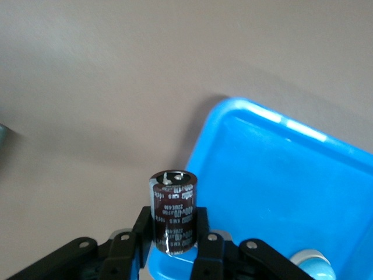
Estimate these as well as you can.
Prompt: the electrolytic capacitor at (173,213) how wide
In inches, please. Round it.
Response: 1 inch.

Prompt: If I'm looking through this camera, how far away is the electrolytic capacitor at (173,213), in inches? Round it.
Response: 5 inches.

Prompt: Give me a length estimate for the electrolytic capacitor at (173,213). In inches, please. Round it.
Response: 2 inches.

